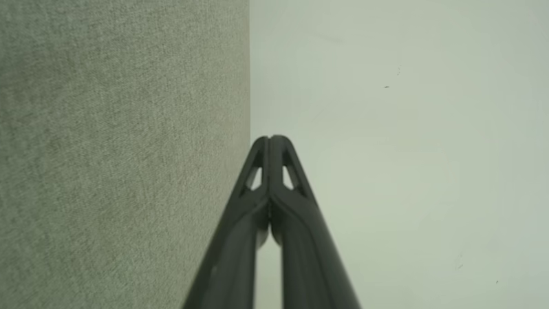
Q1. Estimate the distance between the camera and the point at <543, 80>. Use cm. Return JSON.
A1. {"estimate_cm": 41}

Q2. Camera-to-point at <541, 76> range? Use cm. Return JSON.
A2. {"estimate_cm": 41}

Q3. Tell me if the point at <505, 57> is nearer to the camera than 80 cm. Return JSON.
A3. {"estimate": true}

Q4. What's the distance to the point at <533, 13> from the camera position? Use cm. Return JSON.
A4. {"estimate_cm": 39}

